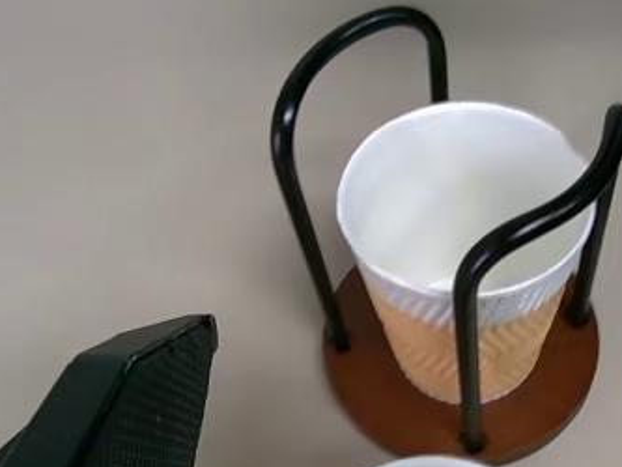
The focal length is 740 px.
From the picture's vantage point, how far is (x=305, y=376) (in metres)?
0.289

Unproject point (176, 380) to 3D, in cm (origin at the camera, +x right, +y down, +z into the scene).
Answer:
(-1.6, 1.8, 8.9)

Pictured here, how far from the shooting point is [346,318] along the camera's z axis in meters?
0.290

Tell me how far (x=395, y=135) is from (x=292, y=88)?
0.138ft

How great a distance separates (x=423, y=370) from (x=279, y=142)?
0.090 m

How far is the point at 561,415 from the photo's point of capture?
249 mm

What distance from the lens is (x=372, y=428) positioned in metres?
0.260

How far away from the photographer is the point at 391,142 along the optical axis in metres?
0.235

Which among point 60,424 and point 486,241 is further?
point 486,241

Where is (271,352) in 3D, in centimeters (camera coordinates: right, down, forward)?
(-1.5, 4.8, 29.8)

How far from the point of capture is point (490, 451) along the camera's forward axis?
24.7 centimetres

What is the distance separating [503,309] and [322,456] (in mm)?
106

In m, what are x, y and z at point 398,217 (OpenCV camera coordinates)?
(0.031, -0.005, 0.253)

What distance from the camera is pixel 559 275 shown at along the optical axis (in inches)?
7.68

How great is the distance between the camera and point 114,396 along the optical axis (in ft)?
0.240

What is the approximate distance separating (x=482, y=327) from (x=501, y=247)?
0.043 meters

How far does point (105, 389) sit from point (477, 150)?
7.29 inches

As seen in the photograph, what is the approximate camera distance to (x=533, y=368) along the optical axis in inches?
10.26

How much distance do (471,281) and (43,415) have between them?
119 millimetres
